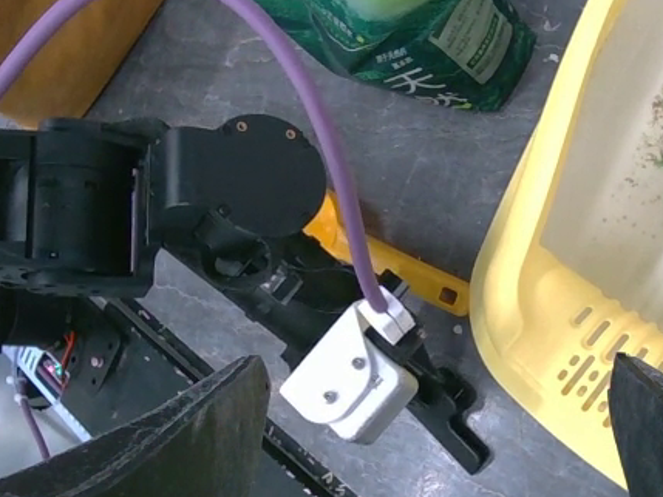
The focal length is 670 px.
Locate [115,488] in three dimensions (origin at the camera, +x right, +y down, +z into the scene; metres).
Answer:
(-0.026, 0.030, 0.085)

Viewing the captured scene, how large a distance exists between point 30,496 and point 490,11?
1.358 feet

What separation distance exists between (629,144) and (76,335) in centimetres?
56.1

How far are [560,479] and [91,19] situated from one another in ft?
1.869

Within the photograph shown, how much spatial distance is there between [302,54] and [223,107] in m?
0.096

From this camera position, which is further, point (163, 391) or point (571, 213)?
point (163, 391)

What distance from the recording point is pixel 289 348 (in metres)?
0.403

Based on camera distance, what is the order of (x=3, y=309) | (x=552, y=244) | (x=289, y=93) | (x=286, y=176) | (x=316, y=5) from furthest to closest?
1. (x=3, y=309)
2. (x=289, y=93)
3. (x=316, y=5)
4. (x=552, y=244)
5. (x=286, y=176)

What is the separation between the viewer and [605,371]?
0.319 m

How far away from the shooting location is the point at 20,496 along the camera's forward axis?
8.2cm

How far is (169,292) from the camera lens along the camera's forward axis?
0.657 metres

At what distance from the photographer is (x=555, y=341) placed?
0.335m

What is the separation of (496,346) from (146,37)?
54.4 cm

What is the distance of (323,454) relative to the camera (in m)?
0.524

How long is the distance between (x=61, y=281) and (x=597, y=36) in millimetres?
274

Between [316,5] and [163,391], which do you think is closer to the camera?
[316,5]

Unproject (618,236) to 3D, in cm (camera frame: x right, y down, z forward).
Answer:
(18.5, -0.8, 40.8)

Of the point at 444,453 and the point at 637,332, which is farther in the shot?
the point at 444,453

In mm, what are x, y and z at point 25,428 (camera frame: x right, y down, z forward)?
(-319, 192, 755)

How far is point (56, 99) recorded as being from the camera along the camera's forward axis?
0.706 meters

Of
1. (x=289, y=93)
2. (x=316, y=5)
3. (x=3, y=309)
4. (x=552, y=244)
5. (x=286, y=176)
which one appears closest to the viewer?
(x=286, y=176)

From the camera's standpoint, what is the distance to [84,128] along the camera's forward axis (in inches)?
13.19

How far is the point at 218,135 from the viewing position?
0.299 meters
